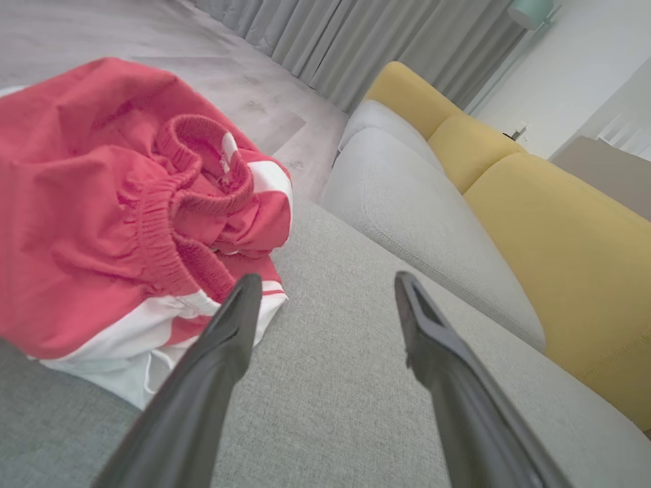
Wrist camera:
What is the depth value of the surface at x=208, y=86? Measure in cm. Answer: 172.2 centimeters
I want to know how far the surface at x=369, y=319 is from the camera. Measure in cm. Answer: 30.4 centimeters
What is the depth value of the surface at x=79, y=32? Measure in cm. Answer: 133.6 centimeters
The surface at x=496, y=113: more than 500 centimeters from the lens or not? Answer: no
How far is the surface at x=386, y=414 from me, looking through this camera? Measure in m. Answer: 0.232 meters
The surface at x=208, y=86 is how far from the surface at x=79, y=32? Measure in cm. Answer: 56.0 centimeters
